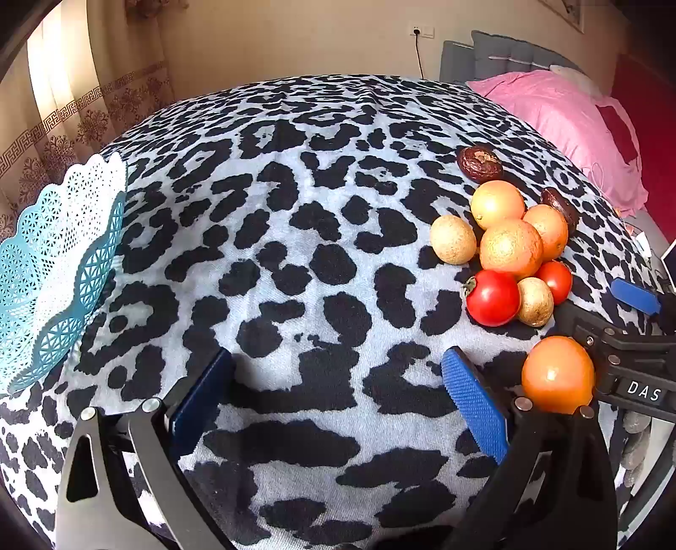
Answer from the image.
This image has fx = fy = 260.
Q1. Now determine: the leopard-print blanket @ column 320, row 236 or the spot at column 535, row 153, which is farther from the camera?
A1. The spot at column 535, row 153

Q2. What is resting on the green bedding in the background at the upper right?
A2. The bedding at the upper right is pink, not green.

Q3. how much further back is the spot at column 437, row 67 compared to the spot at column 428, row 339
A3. 106.9 centimetres

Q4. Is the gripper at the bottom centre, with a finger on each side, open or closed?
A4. Open

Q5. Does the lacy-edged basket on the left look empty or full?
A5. It looks empty

